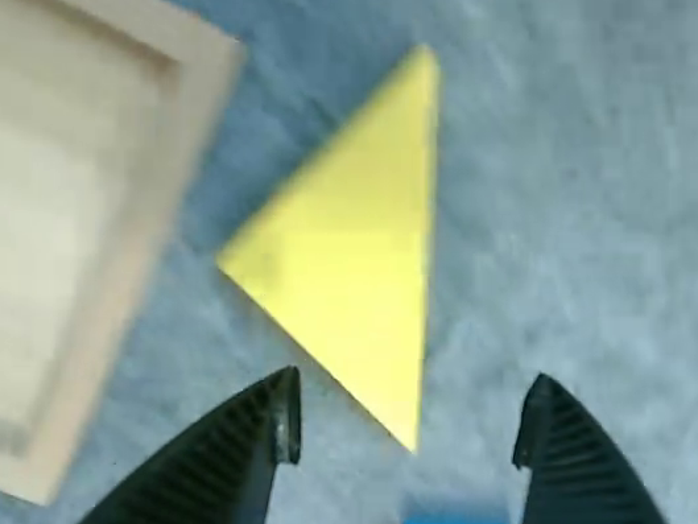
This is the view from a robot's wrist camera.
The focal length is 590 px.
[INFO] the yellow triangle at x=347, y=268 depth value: 14.5 cm.
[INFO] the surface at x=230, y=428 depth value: 10.0 cm.
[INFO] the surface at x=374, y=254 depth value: 14.5 cm.
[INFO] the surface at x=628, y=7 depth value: 14.4 cm.
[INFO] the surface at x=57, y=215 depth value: 13.8 cm.
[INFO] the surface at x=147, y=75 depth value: 13.3 cm.
